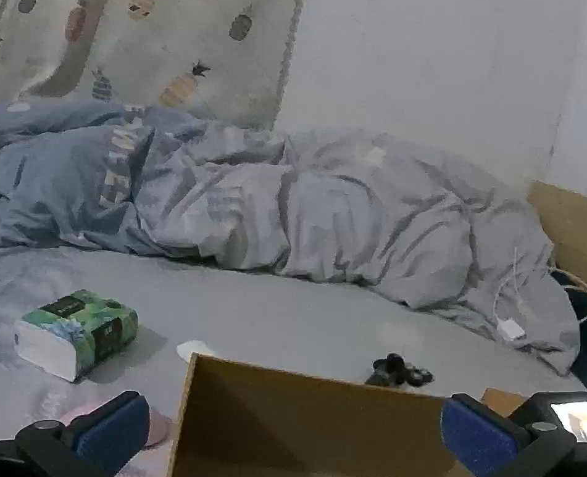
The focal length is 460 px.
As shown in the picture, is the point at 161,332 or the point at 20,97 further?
the point at 20,97

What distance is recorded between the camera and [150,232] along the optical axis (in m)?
0.838

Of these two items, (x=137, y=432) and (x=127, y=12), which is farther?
(x=127, y=12)

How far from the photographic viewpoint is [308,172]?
112.5cm

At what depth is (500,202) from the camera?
4.039ft

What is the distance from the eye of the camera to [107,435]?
0.327ft

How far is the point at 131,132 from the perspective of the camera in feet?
3.131

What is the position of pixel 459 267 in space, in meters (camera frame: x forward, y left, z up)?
(0.981, -0.368, -0.059)

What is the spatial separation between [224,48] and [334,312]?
88.9 cm

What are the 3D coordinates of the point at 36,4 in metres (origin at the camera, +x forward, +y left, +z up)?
(1.155, 0.799, 0.760)

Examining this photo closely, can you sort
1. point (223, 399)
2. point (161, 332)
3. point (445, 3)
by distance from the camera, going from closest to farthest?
1. point (223, 399)
2. point (161, 332)
3. point (445, 3)

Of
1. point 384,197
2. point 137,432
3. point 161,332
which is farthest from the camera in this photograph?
point 384,197

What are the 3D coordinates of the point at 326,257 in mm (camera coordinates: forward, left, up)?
(969, -70, -39)

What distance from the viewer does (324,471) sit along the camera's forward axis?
1.279ft

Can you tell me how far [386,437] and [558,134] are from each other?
153.6 cm

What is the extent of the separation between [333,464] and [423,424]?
0.300 feet

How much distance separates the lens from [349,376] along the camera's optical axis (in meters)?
0.609

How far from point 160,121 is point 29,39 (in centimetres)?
55.3

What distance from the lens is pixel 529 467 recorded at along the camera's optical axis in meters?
0.071

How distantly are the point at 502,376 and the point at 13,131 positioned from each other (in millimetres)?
1231

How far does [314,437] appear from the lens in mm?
374

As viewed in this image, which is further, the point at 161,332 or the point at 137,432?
the point at 161,332

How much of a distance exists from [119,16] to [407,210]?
1018mm
